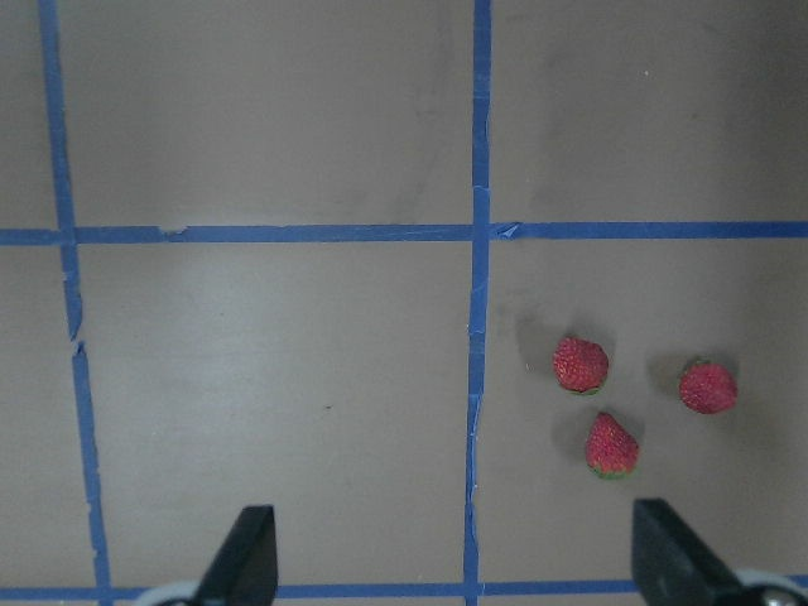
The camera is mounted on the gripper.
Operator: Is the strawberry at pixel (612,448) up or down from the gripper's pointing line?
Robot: You'd move down.
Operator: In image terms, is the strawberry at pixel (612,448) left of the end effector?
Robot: no
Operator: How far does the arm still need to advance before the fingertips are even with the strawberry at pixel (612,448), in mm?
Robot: I'd say 188 mm.
